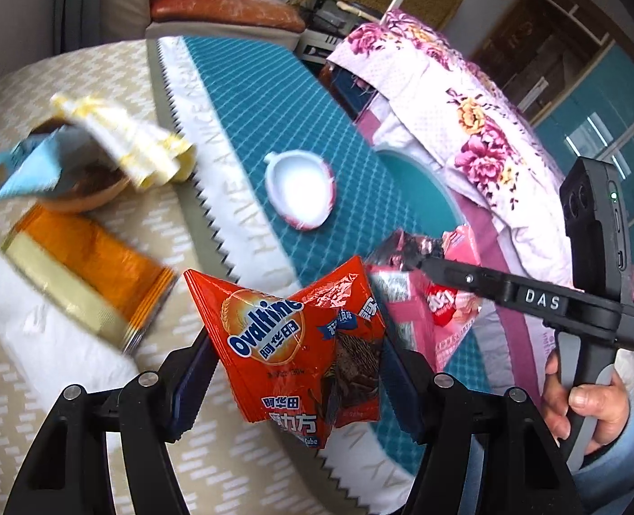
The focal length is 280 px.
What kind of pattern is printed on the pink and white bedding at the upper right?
Floral

I want the one farther from the camera, the floral quilt at (483, 135) or the white cup at (300, 190). Reply in plain English.
The floral quilt is farther.

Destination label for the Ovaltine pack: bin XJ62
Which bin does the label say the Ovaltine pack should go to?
The Ovaltine pack should go to bin XJ62.

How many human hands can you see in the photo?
One hand

Pick the farther one: the pink foil-lined snack wrapper at (451, 310) or the orange pack at (82, 261). Reply in plain English.
My answer is the pink foil-lined snack wrapper.

How far apart, point to point, are the spot at pixel (189, 481) and the white cup at (300, 190)? Reply in plain English.
approx 22.3 cm

How much distance lies between the pink foil-lined snack wrapper at (451, 310) and the floral quilt at (483, 135), point to point? Reply in plain English.
Best guess: 49.0 cm.

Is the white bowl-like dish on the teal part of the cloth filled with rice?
No, it looks empty.

